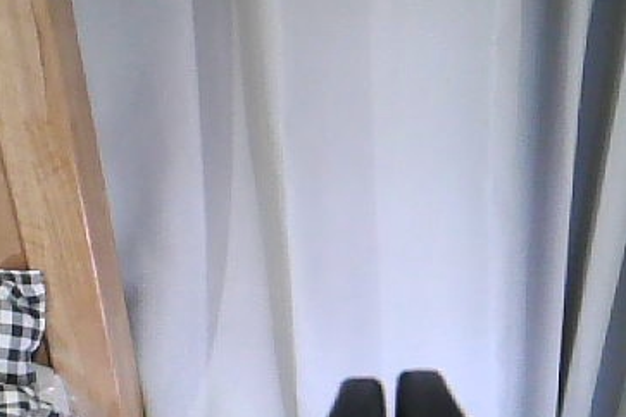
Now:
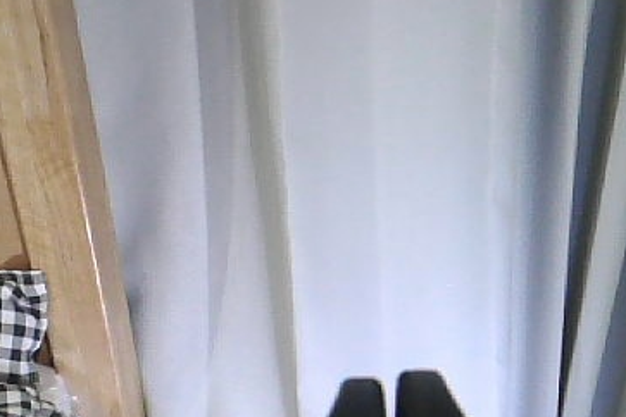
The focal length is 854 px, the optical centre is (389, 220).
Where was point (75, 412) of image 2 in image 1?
[73, 412]
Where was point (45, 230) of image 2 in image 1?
[43, 229]
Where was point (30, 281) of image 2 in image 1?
[28, 281]
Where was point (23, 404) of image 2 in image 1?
[21, 404]
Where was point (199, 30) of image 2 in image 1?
[197, 29]
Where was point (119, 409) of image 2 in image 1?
[118, 409]
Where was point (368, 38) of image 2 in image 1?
[367, 38]
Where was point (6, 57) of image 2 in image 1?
[3, 57]
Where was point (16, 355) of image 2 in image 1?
[14, 355]
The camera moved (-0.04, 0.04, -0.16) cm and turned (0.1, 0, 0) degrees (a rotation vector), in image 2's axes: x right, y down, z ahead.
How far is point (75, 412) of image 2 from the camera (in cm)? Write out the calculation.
Match in image 1: (73, 412)
Lens distortion: small
Corrected for the turn = (73, 412) rotated by (-0.1, 0, 0) degrees = (73, 414)
Disparity in x = 73 − 75 = -2 px, too small to triangulate
Depth ≈ 83.9 cm
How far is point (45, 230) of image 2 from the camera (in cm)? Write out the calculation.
Match in image 1: (43, 229)
Lens distortion: small
Corrected for the turn = (43, 229) rotated by (-0.1, 0, 0) degrees = (43, 230)
Disparity in x = 43 − 45 = -2 px, too small to triangulate
Depth ≈ 76.2 cm
